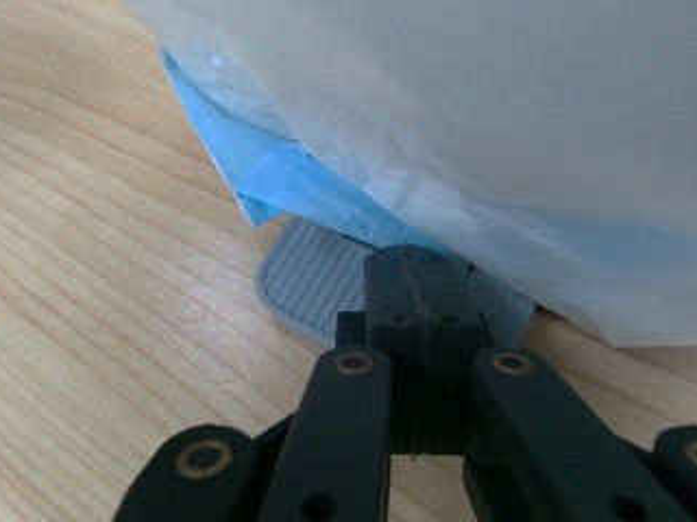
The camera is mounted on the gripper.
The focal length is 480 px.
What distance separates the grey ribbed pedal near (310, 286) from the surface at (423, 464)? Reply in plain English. Around 2.0 inches, point to point.
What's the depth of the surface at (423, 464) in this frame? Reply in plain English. Roughly 4.0 inches from the viewpoint.
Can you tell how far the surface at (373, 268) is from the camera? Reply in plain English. I'd say 3.8 inches.
